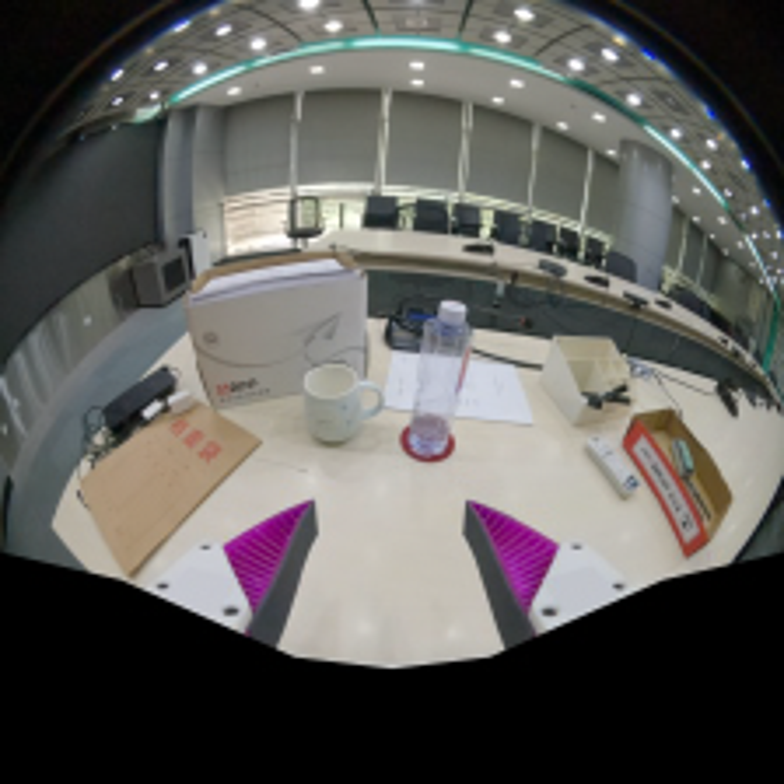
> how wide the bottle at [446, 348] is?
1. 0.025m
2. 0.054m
2
